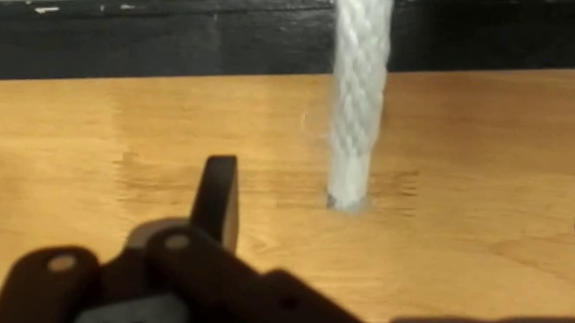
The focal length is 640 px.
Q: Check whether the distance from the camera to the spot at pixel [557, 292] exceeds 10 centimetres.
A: Yep
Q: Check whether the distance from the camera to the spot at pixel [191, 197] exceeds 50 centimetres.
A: Nope
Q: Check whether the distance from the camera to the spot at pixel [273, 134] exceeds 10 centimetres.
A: Yep
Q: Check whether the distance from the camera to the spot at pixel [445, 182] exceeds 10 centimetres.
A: Yep
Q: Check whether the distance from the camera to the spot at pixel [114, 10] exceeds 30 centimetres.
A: Nope
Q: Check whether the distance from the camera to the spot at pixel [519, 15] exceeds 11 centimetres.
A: Yep
